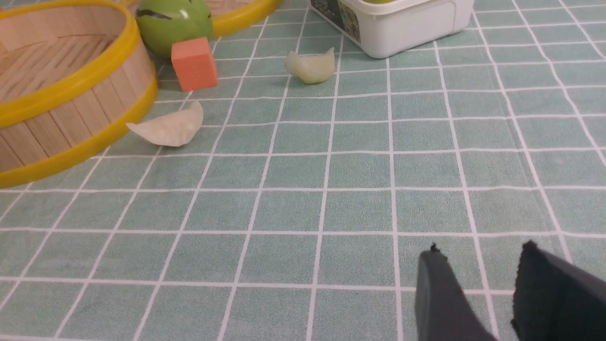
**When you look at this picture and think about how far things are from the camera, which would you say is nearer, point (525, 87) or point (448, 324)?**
Point (448, 324), by the look of it.

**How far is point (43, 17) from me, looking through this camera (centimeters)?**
About 44.7 centimeters from the camera.

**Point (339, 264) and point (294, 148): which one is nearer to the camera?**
Point (339, 264) is nearer the lens.

